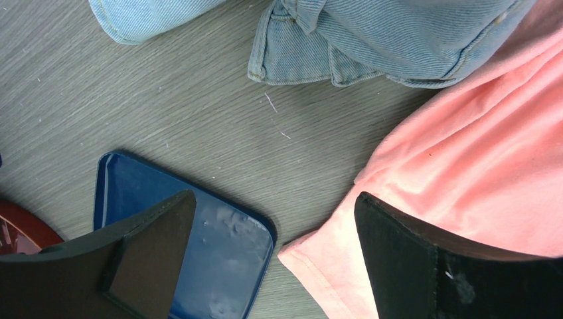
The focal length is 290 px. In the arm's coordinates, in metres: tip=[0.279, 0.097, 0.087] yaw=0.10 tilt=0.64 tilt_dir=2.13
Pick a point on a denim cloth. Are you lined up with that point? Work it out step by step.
Denim cloth: at (421, 42)
Where the gripper would land if it went straight down: (306, 156)
Offset right in the image ≈ 0.063 m
Offset up in the image ≈ 0.074 m
Image right, in the arm's axes = (cos(yaw), sin(yaw)) = (cos(0.10), sin(0.10)) = (0.995, 0.100)
Image up, in the arm's axes = (-sin(yaw), cos(yaw)) = (-0.100, 0.995)
Move = offset right × image right + offset up × image up = 0.063 × (0.995, 0.100) + 0.074 × (-0.100, 0.995) = (0.055, 0.080) m
New position = tip + move = (0.279, 0.097) + (0.055, 0.080) = (0.334, 0.177) m
Length of the move = √(0.055² + 0.080²) = 0.097 m
Lined up (within 0.02 m)? 0.097 ≥ 0.02, so no
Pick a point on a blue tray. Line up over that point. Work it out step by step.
Blue tray: at (231, 244)
Where the gripper would land if it went straight down: (306, 156)
Offset right in the image ≈ -0.068 m
Offset up in the image ≈ -0.091 m
Image right, in the arm's axes = (cos(yaw), sin(yaw)) = (cos(0.10), sin(0.10)) = (0.995, 0.100)
Image up, in the arm's axes = (-sin(yaw), cos(yaw)) = (-0.100, 0.995)
Move = offset right × image right + offset up × image up = -0.068 × (0.995, 0.100) + (-0.091) × (-0.100, 0.995) = (-0.059, -0.097) m
New position = tip + move = (0.279, 0.097) + (-0.059, -0.097) = (0.220, 0.000) m
Length of the move = √((-0.059)² + (-0.097)²) = 0.114 m
Lined up before the move (within 0.02 m)? 0.114 ≥ 0.02, so no
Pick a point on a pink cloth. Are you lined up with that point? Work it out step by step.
Pink cloth: at (464, 167)
Where the gripper would land if it went straight down: (306, 156)
Offset right in the image ≈ 0.104 m
Offset up in the image ≈ 0.005 m (measured parallel to the ground, though from here the point appears below the landing spot)
Image right, in the arm's axes = (cos(yaw), sin(yaw)) = (cos(0.10), sin(0.10)) = (0.995, 0.100)
Image up, in the arm's axes = (-sin(yaw), cos(yaw)) = (-0.100, 0.995)
Move = offset right × image right + offset up × image up = 0.104 × (0.995, 0.100) + 0.005 × (-0.100, 0.995) = (0.103, 0.015) m
New position = tip + move = (0.279, 0.097) + (0.103, 0.015) = (0.382, 0.112) m
Length of the move = √(0.103² + 0.015²) = 0.104 m
Lined up (within 0.02 m)? 0.104 ≥ 0.02, so no
